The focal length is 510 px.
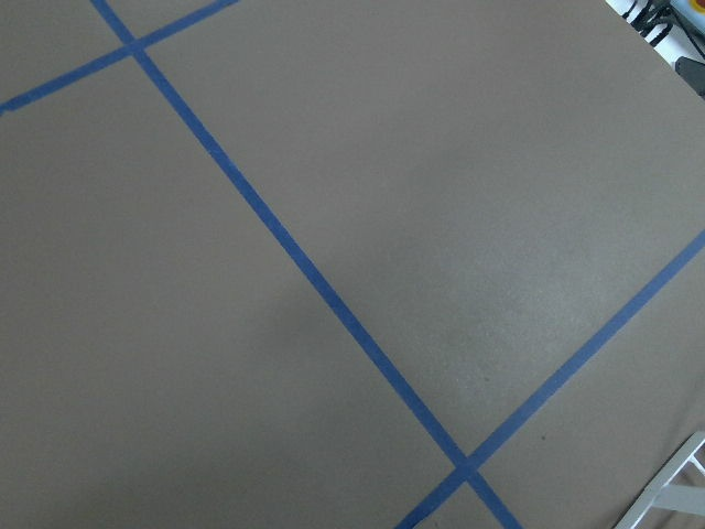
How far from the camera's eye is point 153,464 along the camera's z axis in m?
0.308

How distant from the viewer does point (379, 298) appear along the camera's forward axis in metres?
0.364

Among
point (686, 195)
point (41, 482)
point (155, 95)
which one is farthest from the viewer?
point (686, 195)

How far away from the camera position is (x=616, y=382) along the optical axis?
37.3 cm

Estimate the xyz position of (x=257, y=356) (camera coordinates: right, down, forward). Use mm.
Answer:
(-64, 62, 337)

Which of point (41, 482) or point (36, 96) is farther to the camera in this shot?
point (36, 96)

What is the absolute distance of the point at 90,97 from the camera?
14.74 inches

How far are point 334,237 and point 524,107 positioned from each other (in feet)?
0.683

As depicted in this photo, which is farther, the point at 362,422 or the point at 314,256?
the point at 314,256

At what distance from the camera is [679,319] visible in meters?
0.399

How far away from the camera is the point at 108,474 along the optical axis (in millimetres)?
303

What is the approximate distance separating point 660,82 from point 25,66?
0.536 m

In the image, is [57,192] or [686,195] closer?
[57,192]

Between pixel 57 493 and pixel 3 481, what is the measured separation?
0.031m

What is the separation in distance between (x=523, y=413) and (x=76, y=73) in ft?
1.341

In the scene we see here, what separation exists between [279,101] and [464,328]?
0.224m

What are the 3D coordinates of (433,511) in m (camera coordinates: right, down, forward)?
(0.051, 0.159, 0.326)

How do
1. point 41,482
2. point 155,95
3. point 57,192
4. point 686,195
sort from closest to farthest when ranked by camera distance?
1. point 41,482
2. point 57,192
3. point 155,95
4. point 686,195

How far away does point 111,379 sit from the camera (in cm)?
31.9

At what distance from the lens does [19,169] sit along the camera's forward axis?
1.147ft

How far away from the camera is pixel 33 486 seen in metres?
0.294

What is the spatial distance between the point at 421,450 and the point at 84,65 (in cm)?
37.0

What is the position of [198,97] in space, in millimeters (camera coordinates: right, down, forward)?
(-118, -126, 389)
